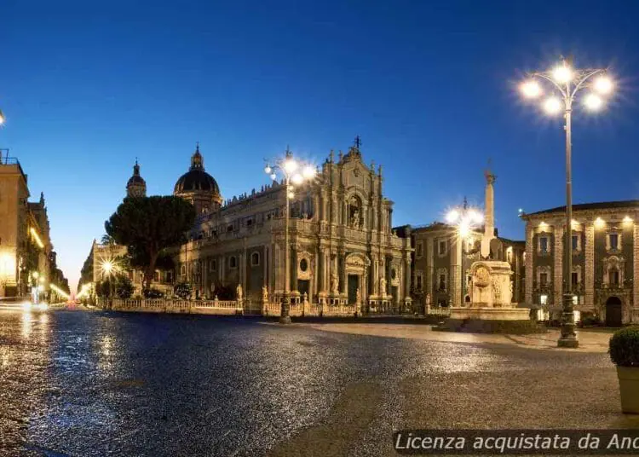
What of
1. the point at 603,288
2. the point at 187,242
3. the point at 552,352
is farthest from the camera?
the point at 187,242

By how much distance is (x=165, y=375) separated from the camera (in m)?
10.5

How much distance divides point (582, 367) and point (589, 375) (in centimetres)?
155

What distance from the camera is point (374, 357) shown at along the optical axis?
46.6 ft

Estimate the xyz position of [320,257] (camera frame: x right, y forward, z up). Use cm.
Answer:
(13, 5944, -285)

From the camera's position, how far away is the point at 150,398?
8266 millimetres

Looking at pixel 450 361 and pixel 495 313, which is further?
pixel 495 313

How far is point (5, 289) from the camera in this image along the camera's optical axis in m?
51.2

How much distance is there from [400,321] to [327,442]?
37764mm

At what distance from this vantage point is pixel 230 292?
2544 inches

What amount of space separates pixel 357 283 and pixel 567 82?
4692 cm

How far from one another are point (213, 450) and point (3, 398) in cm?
396

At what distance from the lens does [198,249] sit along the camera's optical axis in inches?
2938

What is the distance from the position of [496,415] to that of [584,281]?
57738mm

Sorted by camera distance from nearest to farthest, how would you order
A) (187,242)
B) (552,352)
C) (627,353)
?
(627,353), (552,352), (187,242)

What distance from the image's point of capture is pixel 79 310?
4925 centimetres

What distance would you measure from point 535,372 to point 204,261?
63343 millimetres

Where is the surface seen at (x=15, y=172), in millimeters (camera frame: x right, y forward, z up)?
(-27376, 53719, 5030)

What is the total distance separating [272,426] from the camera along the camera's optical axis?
666 centimetres

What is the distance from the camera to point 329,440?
20.2 feet

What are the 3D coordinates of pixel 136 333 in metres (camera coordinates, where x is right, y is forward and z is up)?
(-6.45, 21.05, -3.72)

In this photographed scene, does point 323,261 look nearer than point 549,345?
No

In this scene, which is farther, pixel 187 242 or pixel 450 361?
pixel 187 242
